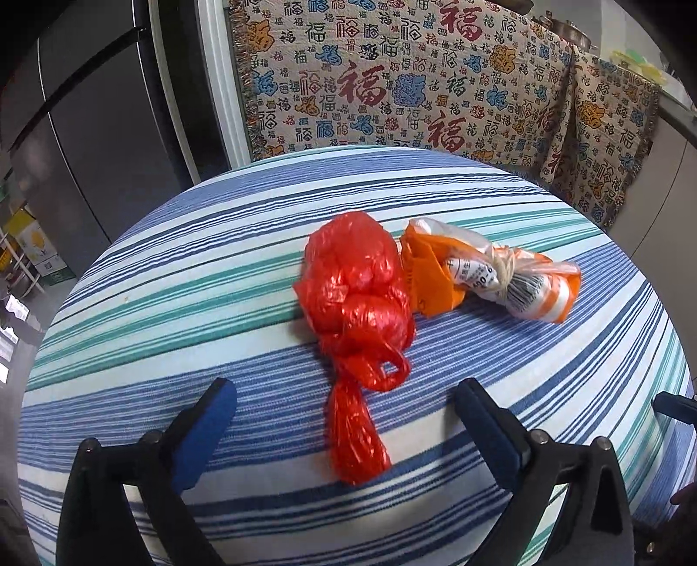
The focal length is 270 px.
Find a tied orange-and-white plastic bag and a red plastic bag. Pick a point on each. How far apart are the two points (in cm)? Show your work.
Tied orange-and-white plastic bag: at (446, 260), depth ≈ 11.6 cm
Red plastic bag: at (352, 293), depth ≈ 10.8 cm
Difference across the image ≈ 4.7 cm
Depth difference = 11.6 - 10.8 = 0.8 cm
Total distance = sqrt(difference across the image^2 + depth difference^2) = sqrt(4.7^2 + 0.8^2) = 4.8 cm
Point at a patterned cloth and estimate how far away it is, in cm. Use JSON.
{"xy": [190, 301], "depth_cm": 14.6}
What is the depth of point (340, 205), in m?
0.201
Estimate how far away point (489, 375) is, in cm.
11.7
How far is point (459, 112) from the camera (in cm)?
55.3
